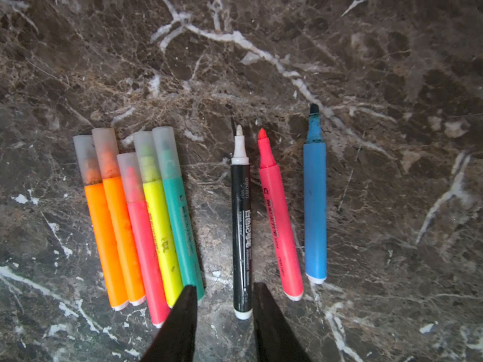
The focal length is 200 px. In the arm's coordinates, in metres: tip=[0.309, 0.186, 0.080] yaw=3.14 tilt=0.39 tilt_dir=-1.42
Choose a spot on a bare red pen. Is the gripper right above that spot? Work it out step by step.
Bare red pen: pixel (272, 185)
Going straight down, the gripper lands at: (230, 244)
Offset right in the image ≈ 0.030 m
Offset up in the image ≈ 0.043 m
Image right, in the arm's axes = (cos(yaw), sin(yaw)) = (cos(3.14), sin(3.14)) = (-1.000, 0.002)
Image up, in the arm's axes = (-sin(yaw), cos(yaw)) = (-0.002, -1.000)
Move = offset right × image right + offset up × image up = 0.030 × (-1.000, 0.002) + 0.043 × (-0.002, -1.000) = (-0.030, -0.043) m
Goal = tip + move = (0.309, 0.186) + (-0.030, -0.043) = (0.279, 0.143) m
Length of the move = √((-0.030)² + (-0.043)²) = 0.052 m
Lined up (within 0.02 m)? 0.052 ≥ 0.02, so no
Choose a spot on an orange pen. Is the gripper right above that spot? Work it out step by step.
Orange pen: pixel (103, 134)
Going straight down, the gripper lands at: (230, 244)
Offset right in the image ≈ -0.095 m
Offset up in the image ≈ 0.077 m
Image right, in the arm's axes = (cos(yaw), sin(yaw)) = (cos(3.14), sin(3.14)) = (-1.000, 0.002)
Image up, in the arm's axes = (-sin(yaw), cos(yaw)) = (-0.002, -1.000)
Move = offset right × image right + offset up × image up = -0.095 × (-1.000, 0.002) + 0.077 × (-0.002, -1.000) = (0.095, -0.077) m
Goal = tip + move = (0.309, 0.186) + (0.095, -0.077) = (0.404, 0.109) m
Length of the move = √(0.095² + (-0.077)²) = 0.122 m
Lined up (within 0.02 m)? 0.122 ≥ 0.02, so no
